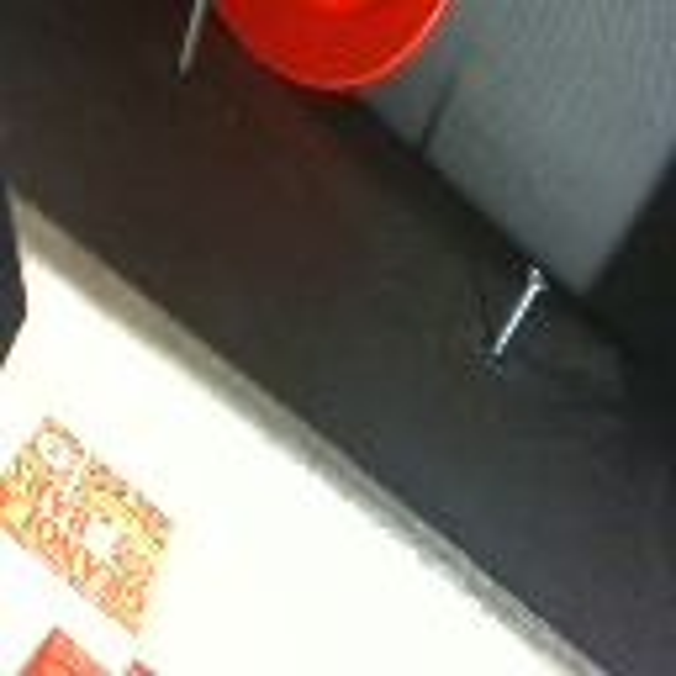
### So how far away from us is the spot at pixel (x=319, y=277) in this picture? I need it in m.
0.183

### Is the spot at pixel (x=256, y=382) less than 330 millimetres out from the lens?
Yes

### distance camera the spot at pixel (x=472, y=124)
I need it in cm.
29.8

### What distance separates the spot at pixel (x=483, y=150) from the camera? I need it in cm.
30.1

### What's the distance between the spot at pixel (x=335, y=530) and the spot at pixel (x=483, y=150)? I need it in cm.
19.9

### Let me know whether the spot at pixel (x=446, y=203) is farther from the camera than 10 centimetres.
Yes

